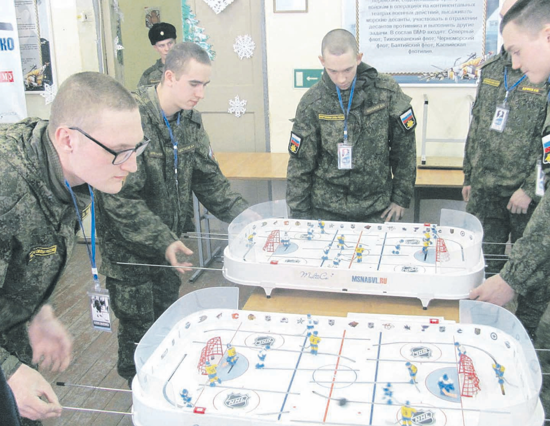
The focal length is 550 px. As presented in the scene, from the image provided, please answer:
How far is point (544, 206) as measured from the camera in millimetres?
1918

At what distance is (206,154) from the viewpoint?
277cm

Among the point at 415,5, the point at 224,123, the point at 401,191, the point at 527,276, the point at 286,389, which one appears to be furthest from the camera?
the point at 224,123

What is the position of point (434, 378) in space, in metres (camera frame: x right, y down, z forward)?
(0.45, 0.47, 1.55)

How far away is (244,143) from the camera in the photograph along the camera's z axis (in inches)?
200

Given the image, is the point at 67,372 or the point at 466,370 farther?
the point at 67,372

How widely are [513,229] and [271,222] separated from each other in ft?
4.61

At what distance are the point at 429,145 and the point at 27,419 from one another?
370 cm

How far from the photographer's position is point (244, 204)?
2.85m

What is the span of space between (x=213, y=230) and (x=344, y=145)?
266 centimetres

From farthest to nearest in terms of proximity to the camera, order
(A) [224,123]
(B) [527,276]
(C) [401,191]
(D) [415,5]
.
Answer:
(A) [224,123], (D) [415,5], (C) [401,191], (B) [527,276]

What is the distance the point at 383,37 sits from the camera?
4.42 metres

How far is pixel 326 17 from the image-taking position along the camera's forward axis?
4520 millimetres

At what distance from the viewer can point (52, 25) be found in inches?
185

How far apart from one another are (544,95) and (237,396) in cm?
233

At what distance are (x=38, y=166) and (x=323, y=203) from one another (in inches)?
69.5

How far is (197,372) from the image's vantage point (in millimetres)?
1622

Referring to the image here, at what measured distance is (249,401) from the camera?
4.83 ft

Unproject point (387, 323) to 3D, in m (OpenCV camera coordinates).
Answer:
(0.37, 0.37, 1.82)

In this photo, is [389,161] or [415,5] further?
[415,5]

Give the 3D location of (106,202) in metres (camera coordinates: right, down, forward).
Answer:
(-0.73, -0.04, 2.36)

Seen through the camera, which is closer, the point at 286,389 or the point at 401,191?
the point at 286,389

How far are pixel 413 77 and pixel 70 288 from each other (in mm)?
3230
